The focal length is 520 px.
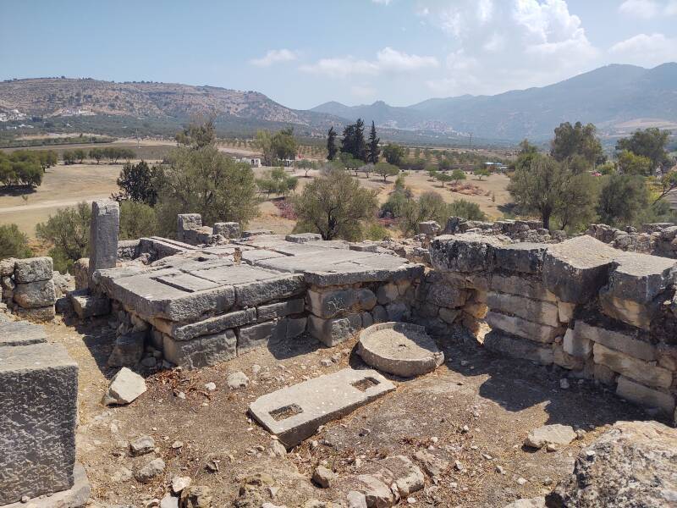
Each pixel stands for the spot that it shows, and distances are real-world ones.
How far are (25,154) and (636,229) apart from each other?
55881 millimetres

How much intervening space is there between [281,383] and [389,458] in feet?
6.31

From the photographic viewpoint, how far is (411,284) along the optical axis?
316 inches

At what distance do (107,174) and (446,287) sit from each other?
58615mm

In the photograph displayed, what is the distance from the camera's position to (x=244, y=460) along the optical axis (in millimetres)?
4484

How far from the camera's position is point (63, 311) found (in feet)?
26.6

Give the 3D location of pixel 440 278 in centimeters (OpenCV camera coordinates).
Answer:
(150, 37, 770)

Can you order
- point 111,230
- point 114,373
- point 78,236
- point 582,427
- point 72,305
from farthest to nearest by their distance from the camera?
point 78,236, point 111,230, point 72,305, point 114,373, point 582,427

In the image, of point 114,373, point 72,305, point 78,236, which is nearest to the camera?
point 114,373

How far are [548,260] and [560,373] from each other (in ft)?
4.41

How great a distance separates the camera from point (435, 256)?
740 centimetres

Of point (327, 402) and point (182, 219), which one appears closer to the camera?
point (327, 402)

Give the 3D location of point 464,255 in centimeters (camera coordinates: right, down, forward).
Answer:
(168, 2, 701)

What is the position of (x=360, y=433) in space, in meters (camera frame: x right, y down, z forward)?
(0.21, 1.74, 5.05)

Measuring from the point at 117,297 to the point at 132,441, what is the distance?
2.71 metres

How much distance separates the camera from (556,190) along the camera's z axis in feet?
86.4

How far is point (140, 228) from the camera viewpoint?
2134cm

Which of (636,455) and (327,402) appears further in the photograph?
(327,402)

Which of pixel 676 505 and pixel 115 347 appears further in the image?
pixel 115 347

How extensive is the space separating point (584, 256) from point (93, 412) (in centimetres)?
560

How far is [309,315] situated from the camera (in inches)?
288

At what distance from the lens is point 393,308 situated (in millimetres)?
7797

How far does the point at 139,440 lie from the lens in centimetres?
475
